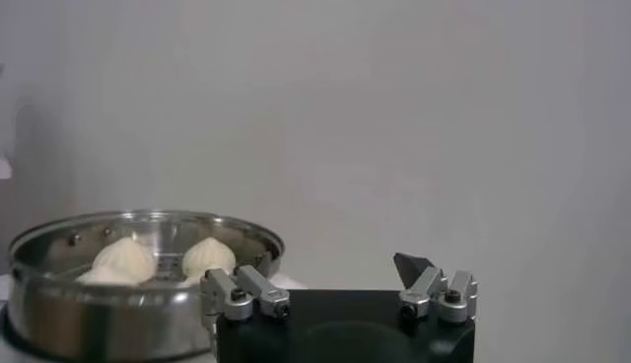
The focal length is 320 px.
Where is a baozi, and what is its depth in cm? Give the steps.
Pixel: (209, 254)
Edges: (183, 258), (234, 254)
Size in pixels = √((234 − 183)² + (258 − 254)²) = 51 px
Physical size ≈ 6.9 cm
Distance from the camera = focal length × physical size ÷ size in pixels = 320 × 6.9 ÷ 51 = 43.3 cm
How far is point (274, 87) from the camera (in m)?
0.57
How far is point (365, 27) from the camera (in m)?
0.52
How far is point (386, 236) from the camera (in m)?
0.56
